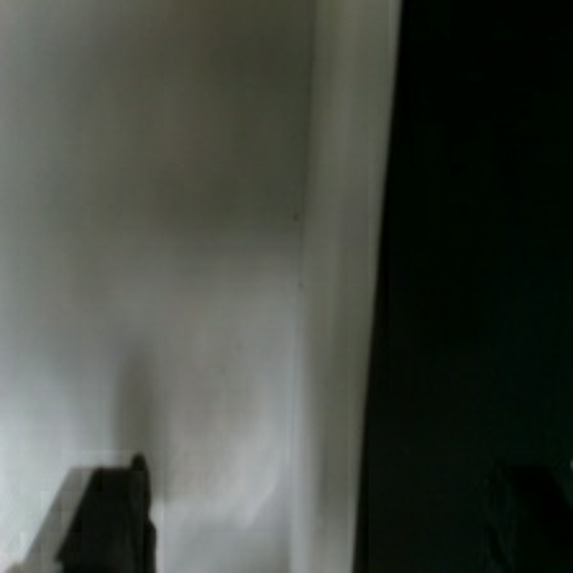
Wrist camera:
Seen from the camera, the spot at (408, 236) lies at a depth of 8.1 centimeters.
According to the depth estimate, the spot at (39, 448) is 8.9 centimeters from the camera.
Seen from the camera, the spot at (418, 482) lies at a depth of 9.2 centimeters.
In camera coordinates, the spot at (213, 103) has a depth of 8.1 centimeters.
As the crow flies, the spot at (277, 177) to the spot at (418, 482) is 5.0 centimeters.
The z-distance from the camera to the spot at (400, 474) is 9.1 centimeters.
